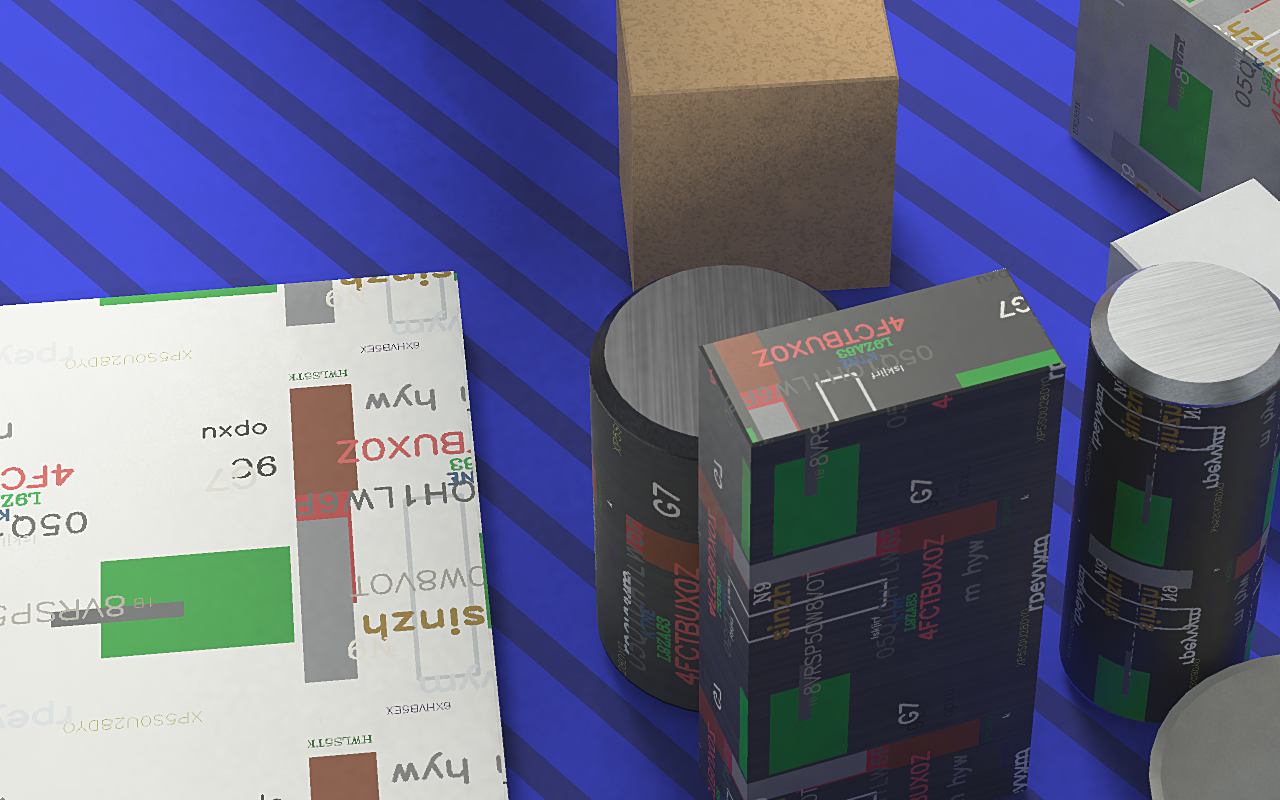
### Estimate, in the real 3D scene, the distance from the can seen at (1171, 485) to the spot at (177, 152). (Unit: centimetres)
39.2 cm

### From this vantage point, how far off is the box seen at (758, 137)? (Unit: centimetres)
115.5 cm

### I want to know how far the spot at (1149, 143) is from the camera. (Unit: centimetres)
121.7 cm

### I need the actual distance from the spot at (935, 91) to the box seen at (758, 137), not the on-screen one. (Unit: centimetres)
13.2 cm

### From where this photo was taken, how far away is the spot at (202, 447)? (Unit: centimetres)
112.8 cm

